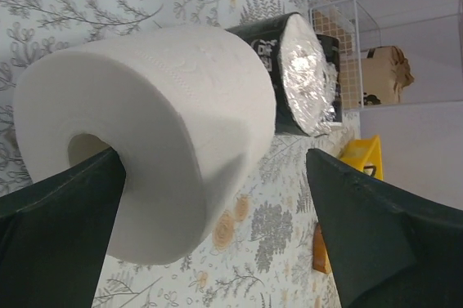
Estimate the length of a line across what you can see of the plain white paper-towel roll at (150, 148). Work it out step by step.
Physical size ≈ 13.6 cm
Edges: (29, 171), (273, 125)
Apparent size = √((273 - 29)² + (171 - 125)²) = 248 px
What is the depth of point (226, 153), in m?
0.139
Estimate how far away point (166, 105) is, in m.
0.115
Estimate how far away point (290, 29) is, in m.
0.239
